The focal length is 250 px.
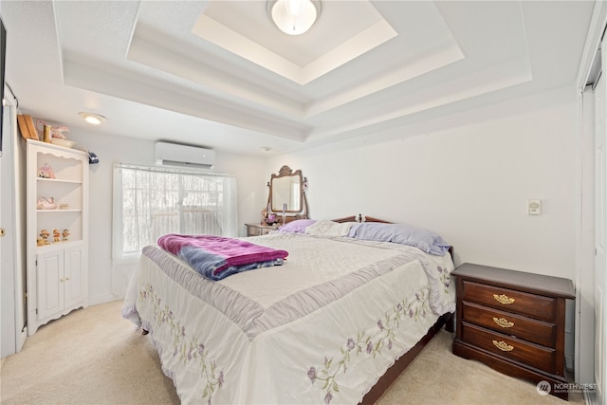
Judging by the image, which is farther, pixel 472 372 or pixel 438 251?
pixel 438 251

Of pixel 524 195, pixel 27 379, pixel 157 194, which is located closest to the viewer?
pixel 27 379

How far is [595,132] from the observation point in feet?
5.45

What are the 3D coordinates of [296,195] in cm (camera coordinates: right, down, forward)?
(-12, -11, 415)

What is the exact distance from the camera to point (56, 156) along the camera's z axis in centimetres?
260

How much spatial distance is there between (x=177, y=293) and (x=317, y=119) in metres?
2.41

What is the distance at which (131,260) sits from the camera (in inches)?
130

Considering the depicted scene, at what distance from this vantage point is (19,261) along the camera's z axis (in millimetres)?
2062

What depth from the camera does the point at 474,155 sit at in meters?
2.39

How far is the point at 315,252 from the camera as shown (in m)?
2.10

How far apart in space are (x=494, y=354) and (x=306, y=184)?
2938 mm

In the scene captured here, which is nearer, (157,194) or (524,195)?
(524,195)

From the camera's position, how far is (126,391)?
1.62 meters

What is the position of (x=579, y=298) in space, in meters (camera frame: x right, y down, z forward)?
(1.90, 0.66, 1.71)

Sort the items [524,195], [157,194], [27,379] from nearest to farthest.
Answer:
[27,379]
[524,195]
[157,194]

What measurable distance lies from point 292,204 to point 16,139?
3.12 m

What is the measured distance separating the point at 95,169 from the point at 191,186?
3.81 feet

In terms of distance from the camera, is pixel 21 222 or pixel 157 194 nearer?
pixel 21 222

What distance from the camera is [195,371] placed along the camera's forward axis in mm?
1197

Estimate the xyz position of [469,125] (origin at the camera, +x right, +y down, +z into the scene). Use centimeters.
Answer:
(162, -75, 243)

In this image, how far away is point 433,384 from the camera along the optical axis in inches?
66.2

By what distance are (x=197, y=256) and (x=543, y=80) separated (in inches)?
109

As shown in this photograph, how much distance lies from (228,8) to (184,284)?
72.5 inches
